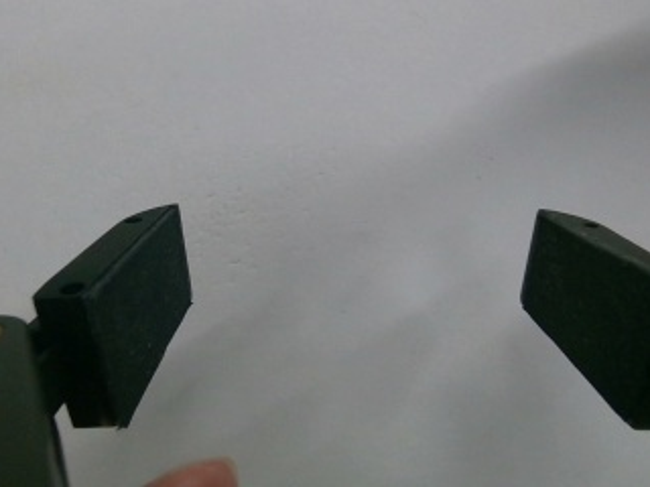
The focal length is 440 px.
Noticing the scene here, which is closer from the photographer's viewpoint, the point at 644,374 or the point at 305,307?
the point at 644,374

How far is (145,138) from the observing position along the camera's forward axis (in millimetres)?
157

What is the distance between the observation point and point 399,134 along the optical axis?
161mm

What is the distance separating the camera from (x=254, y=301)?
12.5cm

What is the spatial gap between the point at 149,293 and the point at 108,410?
22 mm

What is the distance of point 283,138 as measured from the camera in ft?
0.519

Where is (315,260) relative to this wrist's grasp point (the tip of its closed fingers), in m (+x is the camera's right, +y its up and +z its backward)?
(-0.008, -0.010, -0.025)

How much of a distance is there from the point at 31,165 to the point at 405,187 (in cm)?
12.7

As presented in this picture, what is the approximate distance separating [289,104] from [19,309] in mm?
111

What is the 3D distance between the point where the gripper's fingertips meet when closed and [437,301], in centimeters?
3.9

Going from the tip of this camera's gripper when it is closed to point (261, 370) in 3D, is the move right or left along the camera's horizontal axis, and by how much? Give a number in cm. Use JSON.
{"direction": "left", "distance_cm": 2.2}

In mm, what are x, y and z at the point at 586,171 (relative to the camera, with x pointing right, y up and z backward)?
(92, 25, -154)

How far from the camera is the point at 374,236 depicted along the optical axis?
13.7 cm

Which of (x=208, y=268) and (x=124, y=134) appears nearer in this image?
(x=208, y=268)

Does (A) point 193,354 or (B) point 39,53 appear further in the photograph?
(B) point 39,53

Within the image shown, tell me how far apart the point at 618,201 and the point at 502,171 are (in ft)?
0.129

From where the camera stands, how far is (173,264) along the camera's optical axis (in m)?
0.095

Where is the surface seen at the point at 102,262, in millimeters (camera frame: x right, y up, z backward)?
(-38, -3, -76)

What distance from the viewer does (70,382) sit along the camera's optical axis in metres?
0.071

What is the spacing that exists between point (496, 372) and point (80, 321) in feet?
0.322

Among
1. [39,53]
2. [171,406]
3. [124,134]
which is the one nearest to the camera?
[171,406]

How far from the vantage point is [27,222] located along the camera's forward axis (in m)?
0.137

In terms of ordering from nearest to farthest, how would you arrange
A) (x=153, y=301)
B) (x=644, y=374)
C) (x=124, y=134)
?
(x=644, y=374) < (x=153, y=301) < (x=124, y=134)

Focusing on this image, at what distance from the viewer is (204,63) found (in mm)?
180

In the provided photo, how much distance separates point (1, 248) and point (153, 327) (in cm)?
8.0

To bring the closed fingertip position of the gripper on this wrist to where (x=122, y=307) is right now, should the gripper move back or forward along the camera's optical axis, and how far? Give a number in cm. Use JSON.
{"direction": "back", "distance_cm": 3.1}

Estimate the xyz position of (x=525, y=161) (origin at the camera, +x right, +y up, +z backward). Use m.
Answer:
(0.071, 0.029, -0.155)
